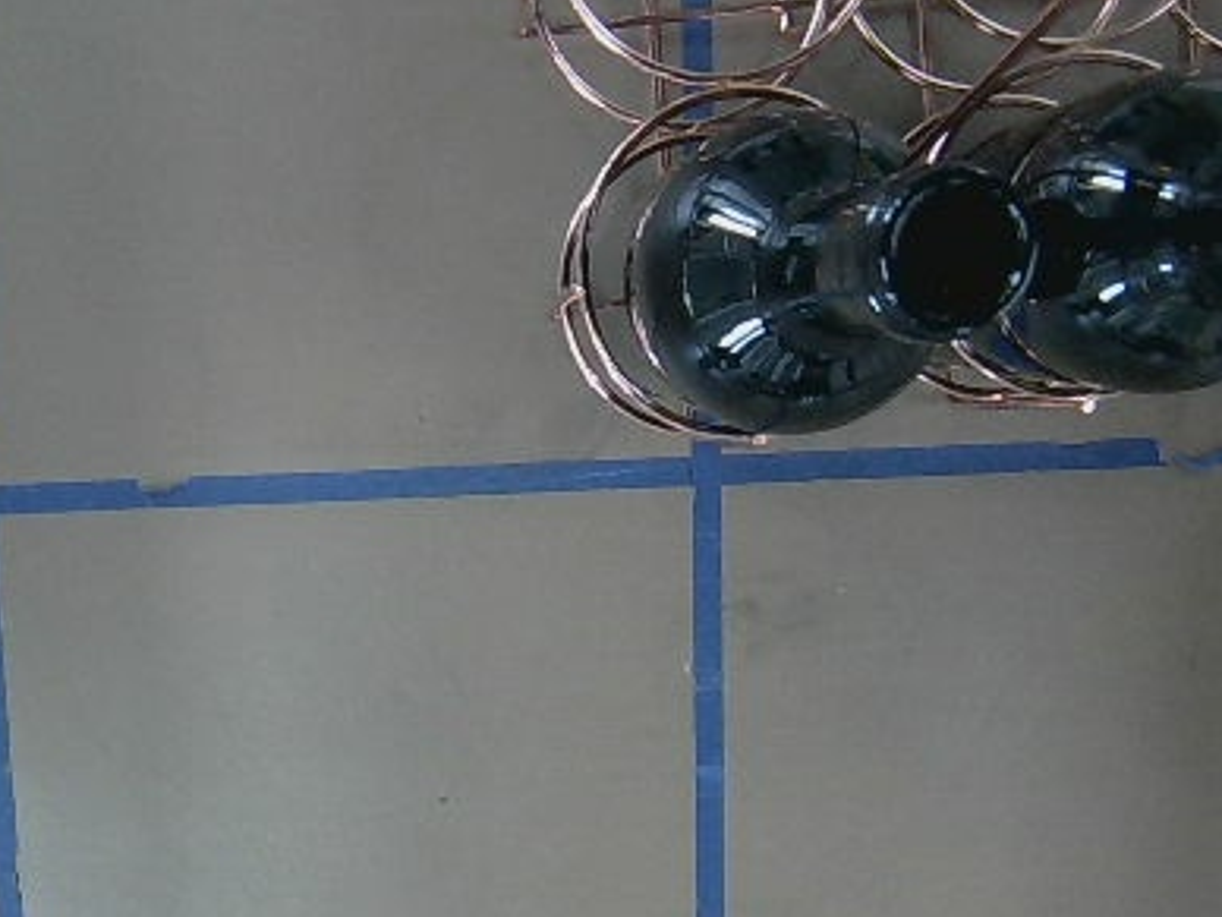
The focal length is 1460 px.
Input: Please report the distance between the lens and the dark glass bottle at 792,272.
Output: 11.2 in
